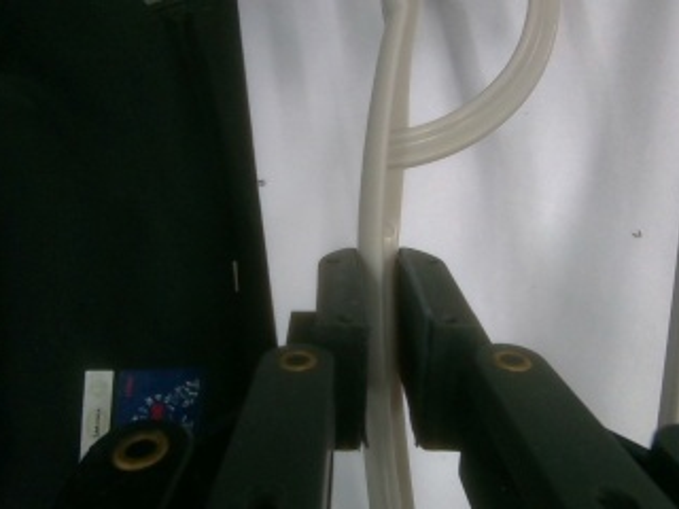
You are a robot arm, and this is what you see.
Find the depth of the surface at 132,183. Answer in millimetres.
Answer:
253 millimetres.
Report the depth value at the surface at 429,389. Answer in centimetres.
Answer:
7.7 centimetres.
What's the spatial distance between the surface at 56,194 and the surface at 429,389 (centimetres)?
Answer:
23.9 centimetres.
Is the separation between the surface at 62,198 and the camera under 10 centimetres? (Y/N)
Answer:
N.
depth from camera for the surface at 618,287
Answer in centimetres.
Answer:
16.3 centimetres.
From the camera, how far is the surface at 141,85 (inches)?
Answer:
10.7 inches.
